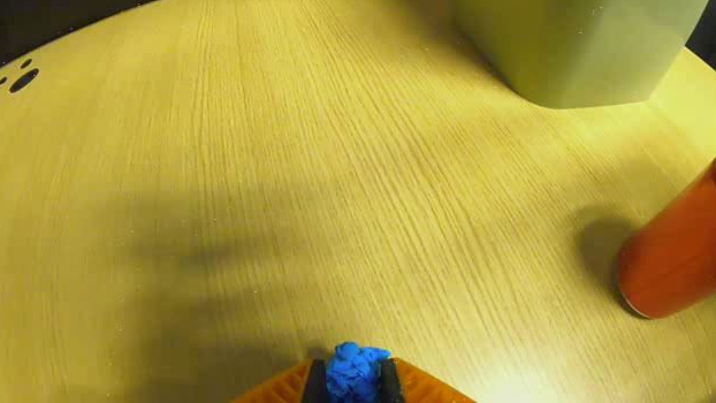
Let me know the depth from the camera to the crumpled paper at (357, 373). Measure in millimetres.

Roughly 130 mm.

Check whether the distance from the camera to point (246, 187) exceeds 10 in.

No

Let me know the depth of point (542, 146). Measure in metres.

Approximately 0.227 m.

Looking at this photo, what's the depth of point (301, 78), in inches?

The depth is 10.6 in.

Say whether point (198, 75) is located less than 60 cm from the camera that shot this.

Yes

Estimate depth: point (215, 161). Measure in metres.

Somewhere near 0.221 m.

